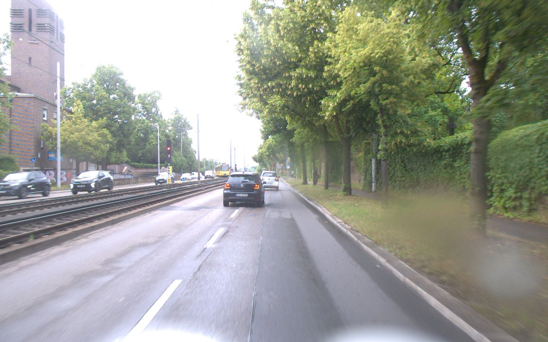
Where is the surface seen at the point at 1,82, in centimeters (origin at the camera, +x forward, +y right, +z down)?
(4421, -2545, -791)

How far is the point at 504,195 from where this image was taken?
48.4 feet

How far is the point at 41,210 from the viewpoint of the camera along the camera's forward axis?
57.1 ft

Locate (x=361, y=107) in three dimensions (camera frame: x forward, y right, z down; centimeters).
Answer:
(1947, 361, -252)

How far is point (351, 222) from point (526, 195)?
5347mm

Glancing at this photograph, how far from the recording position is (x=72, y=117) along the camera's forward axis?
2140 inches

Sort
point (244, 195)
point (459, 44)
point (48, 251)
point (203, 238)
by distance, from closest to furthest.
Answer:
point (48, 251)
point (459, 44)
point (203, 238)
point (244, 195)

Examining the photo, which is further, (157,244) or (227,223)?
(227,223)

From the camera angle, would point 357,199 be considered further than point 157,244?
Yes

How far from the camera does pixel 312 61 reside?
67.6 feet

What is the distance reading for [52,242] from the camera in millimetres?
9434

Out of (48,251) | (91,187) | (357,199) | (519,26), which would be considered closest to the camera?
(519,26)

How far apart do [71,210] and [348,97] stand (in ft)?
37.9

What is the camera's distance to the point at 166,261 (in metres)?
7.96

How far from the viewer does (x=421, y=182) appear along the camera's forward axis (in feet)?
72.6

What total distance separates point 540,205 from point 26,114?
53.1 meters

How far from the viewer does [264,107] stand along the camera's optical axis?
29.2 meters

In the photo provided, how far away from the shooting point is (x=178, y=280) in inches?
252

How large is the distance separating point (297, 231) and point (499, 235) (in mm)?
4522

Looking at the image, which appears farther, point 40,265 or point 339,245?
point 339,245

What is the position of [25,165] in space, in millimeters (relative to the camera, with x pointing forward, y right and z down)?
(52394, -27489, -575)

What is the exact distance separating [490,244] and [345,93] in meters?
10.6

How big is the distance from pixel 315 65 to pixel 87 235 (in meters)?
12.9
